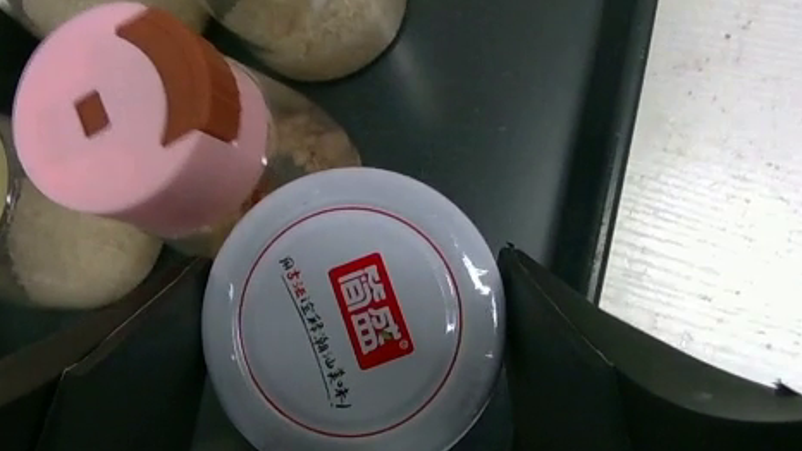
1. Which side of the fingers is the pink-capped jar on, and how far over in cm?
left 4.1 cm
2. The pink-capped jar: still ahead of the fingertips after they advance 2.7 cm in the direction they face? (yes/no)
no
